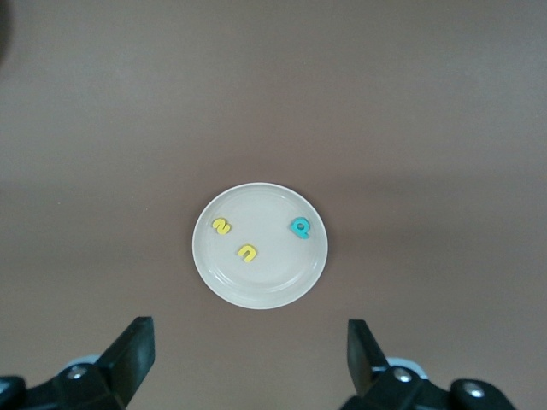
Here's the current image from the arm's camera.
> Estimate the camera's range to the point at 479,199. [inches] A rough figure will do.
It's 19in away.
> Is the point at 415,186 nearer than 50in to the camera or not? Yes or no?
yes
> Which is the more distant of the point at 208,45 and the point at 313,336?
Looks like the point at 313,336.
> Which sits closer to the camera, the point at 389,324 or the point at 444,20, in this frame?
That would be the point at 444,20.
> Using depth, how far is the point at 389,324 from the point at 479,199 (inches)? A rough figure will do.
About 10in, straight-line.
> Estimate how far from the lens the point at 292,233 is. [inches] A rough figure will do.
Somewhere near 20in.
